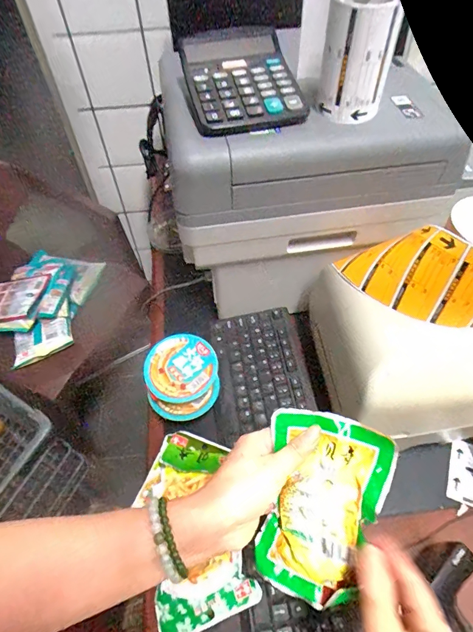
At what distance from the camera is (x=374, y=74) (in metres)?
0.380

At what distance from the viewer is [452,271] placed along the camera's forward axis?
0.361 metres

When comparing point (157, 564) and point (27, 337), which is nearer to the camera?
point (157, 564)

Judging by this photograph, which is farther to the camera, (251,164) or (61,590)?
(251,164)

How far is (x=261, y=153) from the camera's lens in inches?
15.94

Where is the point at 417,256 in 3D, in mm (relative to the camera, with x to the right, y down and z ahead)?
(176, -58, 383)

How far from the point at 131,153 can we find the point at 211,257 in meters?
0.722

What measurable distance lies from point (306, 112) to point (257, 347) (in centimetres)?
31.7

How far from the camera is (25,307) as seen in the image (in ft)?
3.340

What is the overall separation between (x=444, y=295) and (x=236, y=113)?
274mm

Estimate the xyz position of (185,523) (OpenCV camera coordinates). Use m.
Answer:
(-0.036, 0.147, 0.280)

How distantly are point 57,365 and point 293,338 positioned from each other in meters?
0.686

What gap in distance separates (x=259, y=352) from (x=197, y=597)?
303mm

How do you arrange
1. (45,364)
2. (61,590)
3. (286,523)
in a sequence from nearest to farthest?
1. (61,590)
2. (286,523)
3. (45,364)

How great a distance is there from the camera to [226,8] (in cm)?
67.7

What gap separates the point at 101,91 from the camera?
2.810 ft

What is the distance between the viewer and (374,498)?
0.979 ft

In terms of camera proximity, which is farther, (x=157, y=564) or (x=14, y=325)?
(x=14, y=325)

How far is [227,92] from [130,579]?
44.5 cm

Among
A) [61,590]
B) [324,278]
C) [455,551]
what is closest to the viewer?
[61,590]

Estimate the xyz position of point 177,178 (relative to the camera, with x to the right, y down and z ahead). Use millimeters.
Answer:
(-62, -145, 413)

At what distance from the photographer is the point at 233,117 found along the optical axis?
0.397 meters

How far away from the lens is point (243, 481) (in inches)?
11.72
